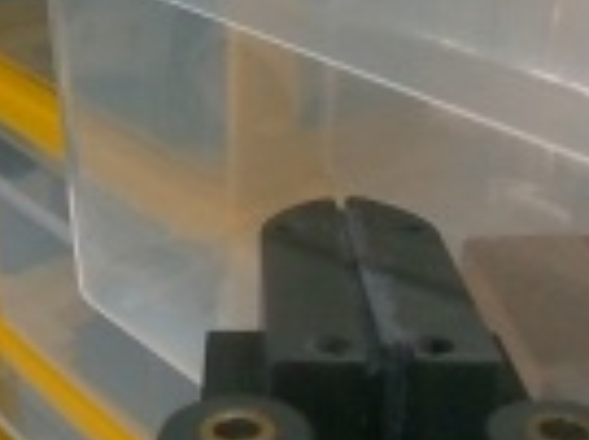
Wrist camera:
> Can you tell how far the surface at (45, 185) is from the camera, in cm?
It's 23.4 cm away.
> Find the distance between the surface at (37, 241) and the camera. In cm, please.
It's 27.3 cm away.
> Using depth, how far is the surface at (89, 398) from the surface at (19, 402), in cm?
Around 3.9 cm.
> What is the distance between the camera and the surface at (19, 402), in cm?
It's about 30.6 cm away.
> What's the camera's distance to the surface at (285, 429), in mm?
I'd estimate 71 mm.
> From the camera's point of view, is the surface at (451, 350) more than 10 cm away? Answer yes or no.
No
